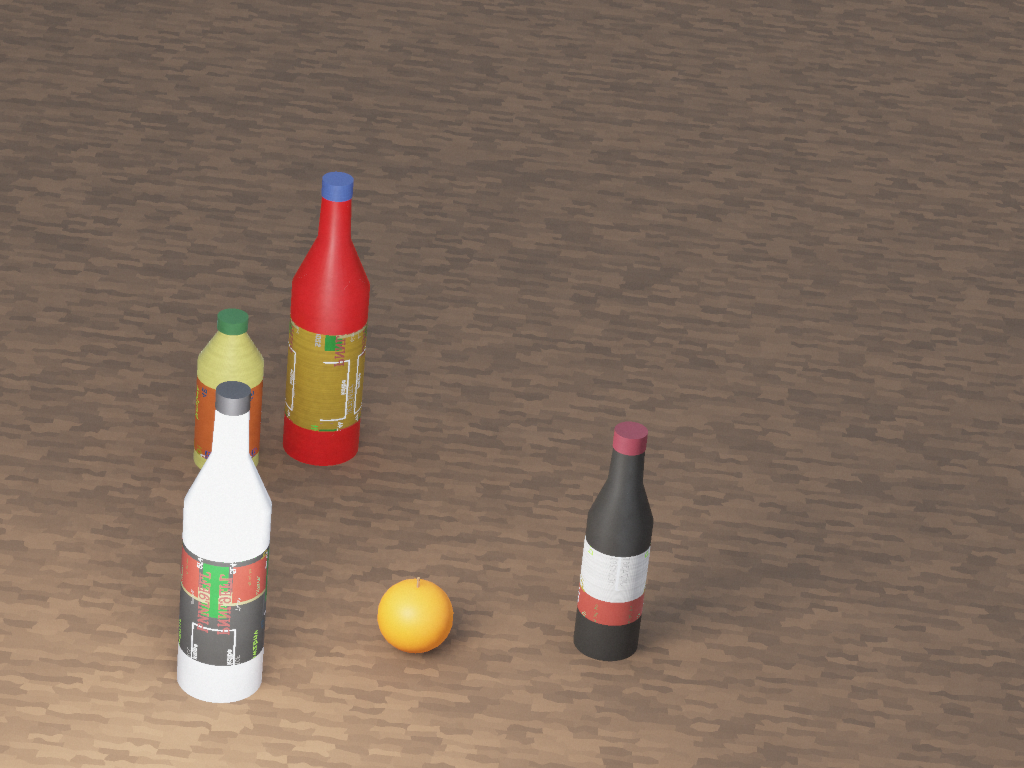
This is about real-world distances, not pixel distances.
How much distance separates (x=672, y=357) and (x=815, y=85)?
74.3cm

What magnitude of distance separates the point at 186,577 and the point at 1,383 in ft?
1.846

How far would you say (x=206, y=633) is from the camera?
2866 millimetres

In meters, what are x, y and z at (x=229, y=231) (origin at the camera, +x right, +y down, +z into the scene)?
(-0.316, -0.170, 3.657)

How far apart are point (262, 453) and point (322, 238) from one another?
0.246 metres

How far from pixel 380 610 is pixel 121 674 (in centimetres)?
24.1

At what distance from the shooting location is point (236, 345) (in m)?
3.165

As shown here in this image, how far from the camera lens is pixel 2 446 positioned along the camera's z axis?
323.4 cm

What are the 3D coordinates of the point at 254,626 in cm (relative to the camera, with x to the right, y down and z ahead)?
(-22.6, 21.3, 287.7)

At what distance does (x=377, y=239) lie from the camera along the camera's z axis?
367.1 cm

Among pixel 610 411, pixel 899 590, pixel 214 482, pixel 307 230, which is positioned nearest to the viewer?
pixel 214 482

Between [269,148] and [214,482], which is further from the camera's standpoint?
[269,148]

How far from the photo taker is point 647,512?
294.7cm

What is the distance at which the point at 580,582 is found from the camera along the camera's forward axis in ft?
9.822

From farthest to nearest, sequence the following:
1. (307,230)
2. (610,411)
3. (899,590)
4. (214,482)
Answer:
(307,230), (610,411), (899,590), (214,482)

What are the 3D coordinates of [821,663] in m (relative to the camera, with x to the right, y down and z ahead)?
(0.287, 0.259, 3.033)

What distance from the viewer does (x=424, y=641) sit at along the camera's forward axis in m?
2.962

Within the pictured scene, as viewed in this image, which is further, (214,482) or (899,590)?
(899,590)

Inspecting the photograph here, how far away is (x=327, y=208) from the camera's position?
3.136 m

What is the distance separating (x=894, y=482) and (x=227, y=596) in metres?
0.797

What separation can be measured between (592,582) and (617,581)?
0.97 inches

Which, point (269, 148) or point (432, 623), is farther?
point (269, 148)

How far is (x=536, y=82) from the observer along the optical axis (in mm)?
4058
